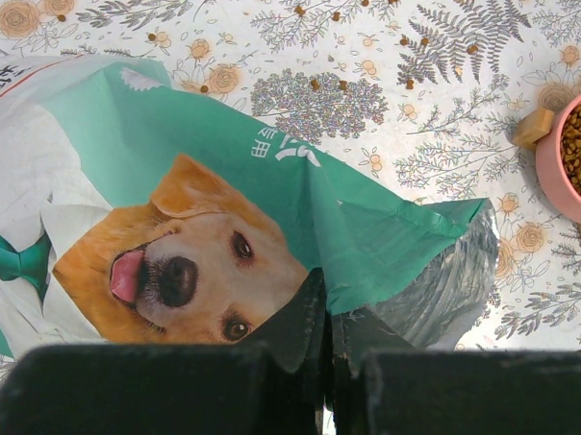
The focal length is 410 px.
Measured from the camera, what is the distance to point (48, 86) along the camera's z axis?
246 millimetres

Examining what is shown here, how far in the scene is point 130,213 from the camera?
19.9 cm

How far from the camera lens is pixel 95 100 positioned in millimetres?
224

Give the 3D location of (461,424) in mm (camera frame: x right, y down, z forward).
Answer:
(12, 15, 29)

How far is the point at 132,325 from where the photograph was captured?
18.6 centimetres

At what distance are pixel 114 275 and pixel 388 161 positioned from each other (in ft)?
0.903

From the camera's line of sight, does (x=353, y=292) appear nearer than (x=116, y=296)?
Yes

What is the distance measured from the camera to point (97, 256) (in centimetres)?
19.8

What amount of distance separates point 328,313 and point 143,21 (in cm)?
41.7

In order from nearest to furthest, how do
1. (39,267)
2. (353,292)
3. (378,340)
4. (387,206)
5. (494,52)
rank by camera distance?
(378,340), (353,292), (387,206), (39,267), (494,52)

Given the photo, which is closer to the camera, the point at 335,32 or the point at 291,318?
the point at 291,318

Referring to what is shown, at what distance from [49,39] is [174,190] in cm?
33.2

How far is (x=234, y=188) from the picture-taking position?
182mm

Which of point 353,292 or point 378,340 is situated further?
point 353,292

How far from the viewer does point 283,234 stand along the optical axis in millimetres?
168

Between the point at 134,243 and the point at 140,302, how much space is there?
27 millimetres

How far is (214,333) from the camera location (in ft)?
0.563

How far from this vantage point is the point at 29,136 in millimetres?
234

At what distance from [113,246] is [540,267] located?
36.5 cm

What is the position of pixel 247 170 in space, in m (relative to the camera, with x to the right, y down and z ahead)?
(-0.018, -0.020, 0.179)

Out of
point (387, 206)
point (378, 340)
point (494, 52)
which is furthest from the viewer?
point (494, 52)

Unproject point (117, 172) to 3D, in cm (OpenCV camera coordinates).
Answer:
(-8.2, -2.2, 20.8)
